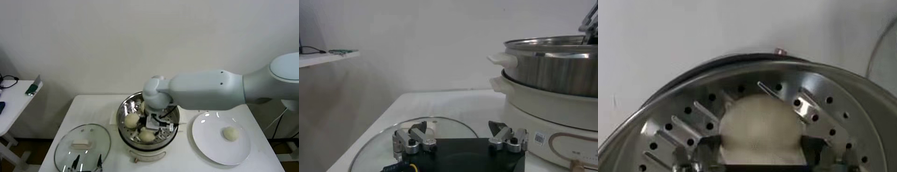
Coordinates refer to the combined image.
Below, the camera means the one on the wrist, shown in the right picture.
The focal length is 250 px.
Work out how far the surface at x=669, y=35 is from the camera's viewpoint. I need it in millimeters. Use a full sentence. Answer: The picture puts the surface at x=669, y=35 at a depth of 358 millimetres.
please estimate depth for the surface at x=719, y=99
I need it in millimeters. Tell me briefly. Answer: The surface at x=719, y=99 is at a depth of 233 millimetres.
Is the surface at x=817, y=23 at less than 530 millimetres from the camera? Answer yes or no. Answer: yes
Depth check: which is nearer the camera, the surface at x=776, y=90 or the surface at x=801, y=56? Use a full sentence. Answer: Of the two, the surface at x=776, y=90 and the surface at x=801, y=56, the one nearest the camera is the surface at x=776, y=90.
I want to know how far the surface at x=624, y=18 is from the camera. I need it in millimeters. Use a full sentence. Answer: Looking through the camera, the surface at x=624, y=18 is about 346 millimetres away.
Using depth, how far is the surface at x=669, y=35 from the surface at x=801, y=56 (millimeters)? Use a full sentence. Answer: Going straight from the surface at x=669, y=35 to the surface at x=801, y=56 covers 197 millimetres.
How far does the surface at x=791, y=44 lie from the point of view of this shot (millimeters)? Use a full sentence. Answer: In this image, the depth of the surface at x=791, y=44 is roughly 385 millimetres.
